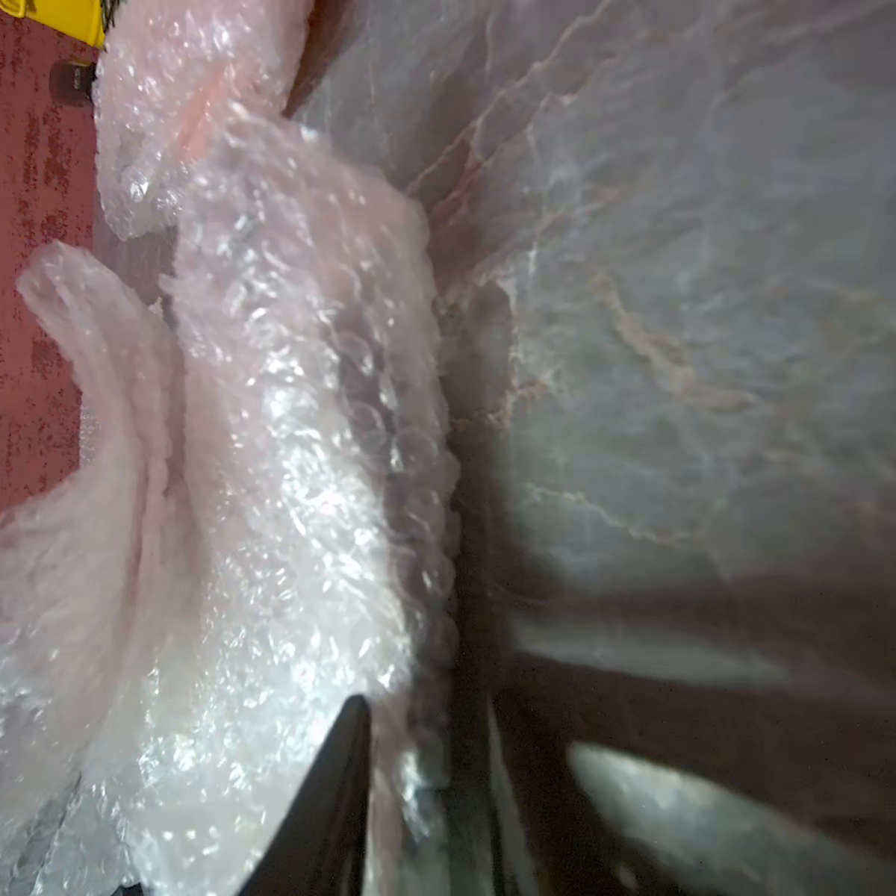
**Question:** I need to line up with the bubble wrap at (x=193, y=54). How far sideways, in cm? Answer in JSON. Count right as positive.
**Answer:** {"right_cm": -6.5}

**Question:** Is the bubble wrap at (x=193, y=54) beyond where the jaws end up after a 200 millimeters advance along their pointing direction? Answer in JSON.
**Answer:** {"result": false}

